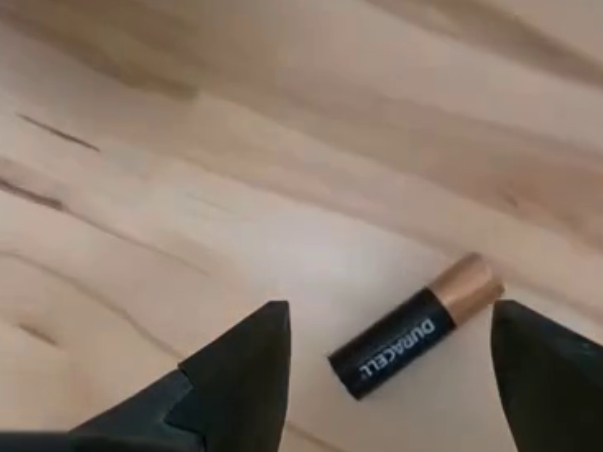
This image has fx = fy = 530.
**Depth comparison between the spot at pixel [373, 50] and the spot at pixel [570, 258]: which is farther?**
The spot at pixel [373, 50]

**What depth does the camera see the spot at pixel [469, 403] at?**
Roughly 14 cm

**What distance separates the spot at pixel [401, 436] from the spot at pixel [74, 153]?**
Roughly 13 cm

